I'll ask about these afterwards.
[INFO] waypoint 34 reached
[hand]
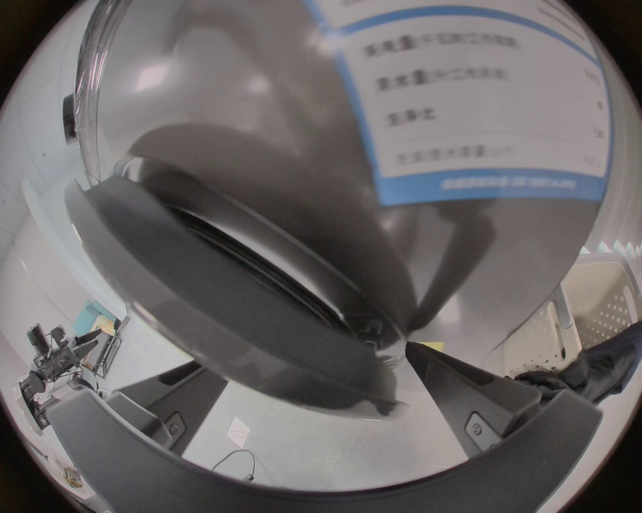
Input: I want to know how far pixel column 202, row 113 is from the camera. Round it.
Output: Around 4 cm.
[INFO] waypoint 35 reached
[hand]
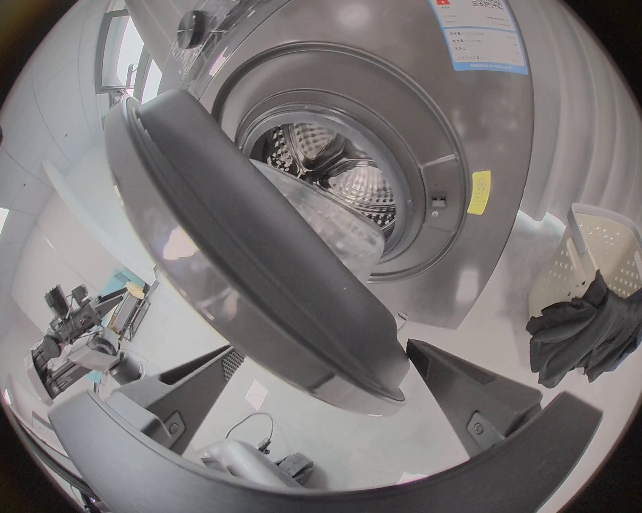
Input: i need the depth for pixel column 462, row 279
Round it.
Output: Around 24 cm.
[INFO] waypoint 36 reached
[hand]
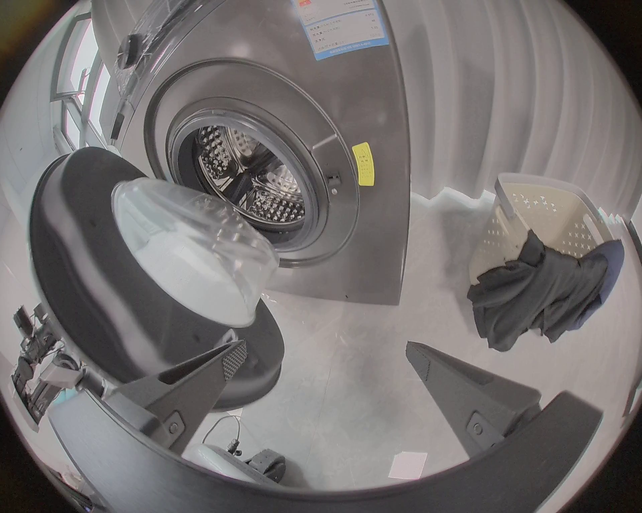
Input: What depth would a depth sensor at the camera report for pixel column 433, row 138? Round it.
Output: Around 50 cm.
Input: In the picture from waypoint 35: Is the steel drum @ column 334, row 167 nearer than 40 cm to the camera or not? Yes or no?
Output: No.
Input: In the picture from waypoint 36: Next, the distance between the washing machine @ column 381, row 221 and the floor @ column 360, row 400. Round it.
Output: Around 49 cm.
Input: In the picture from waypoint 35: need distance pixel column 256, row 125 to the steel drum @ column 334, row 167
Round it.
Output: Around 37 cm.
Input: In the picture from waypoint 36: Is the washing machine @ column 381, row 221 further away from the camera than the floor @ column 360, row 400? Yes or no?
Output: No.
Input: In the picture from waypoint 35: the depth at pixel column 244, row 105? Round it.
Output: Around 18 cm.
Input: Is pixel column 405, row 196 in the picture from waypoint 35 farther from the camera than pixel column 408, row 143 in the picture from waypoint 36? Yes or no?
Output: Yes.
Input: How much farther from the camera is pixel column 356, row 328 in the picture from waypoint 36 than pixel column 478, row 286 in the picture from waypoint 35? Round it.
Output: 30 cm.
